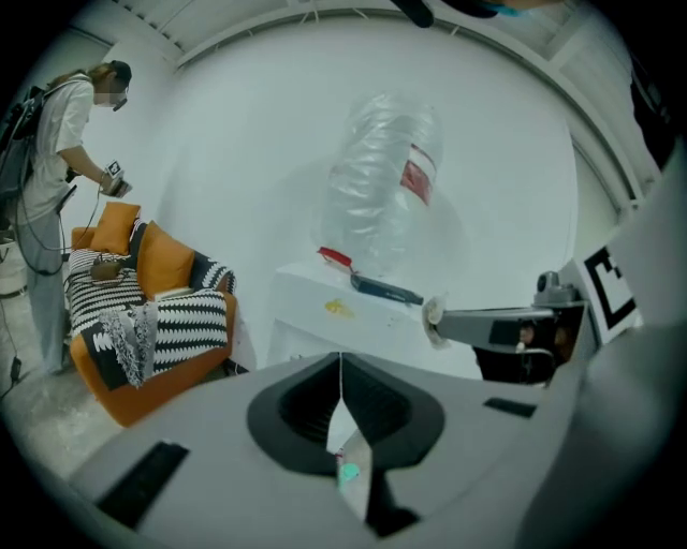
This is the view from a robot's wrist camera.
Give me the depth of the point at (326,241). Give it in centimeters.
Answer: 35
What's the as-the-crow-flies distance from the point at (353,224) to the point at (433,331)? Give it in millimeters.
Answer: 234
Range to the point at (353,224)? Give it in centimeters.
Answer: 31
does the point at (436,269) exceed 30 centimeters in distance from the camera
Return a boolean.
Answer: true
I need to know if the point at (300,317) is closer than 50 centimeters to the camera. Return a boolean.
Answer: true
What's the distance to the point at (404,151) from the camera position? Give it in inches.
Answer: 10
